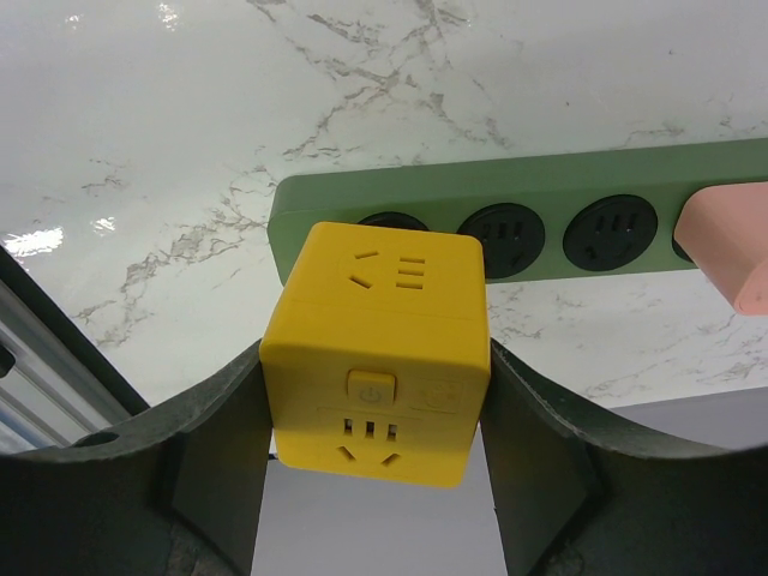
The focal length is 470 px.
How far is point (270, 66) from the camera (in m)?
0.172
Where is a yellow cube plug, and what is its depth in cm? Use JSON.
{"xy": [375, 353], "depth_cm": 11.6}
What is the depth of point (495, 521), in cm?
34.8
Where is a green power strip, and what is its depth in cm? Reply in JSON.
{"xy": [441, 195], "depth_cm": 18.2}
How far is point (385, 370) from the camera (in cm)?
11.9
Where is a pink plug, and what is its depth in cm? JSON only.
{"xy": [721, 231], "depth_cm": 16.1}
